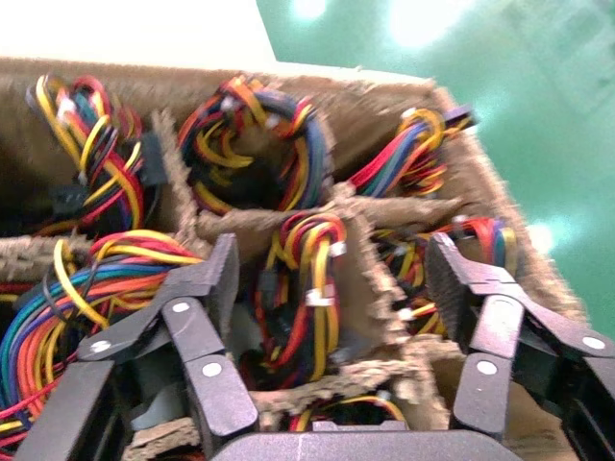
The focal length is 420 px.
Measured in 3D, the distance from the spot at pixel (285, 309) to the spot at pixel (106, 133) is 13.0 cm.
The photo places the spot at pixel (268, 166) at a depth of 27.8 cm.
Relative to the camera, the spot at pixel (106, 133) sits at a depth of 17.2 cm.
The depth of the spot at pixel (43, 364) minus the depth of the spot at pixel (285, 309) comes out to -10.7 cm.
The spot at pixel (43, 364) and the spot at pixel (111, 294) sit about 2.9 cm from each other.
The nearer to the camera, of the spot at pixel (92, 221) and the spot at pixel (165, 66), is the spot at pixel (92, 221).
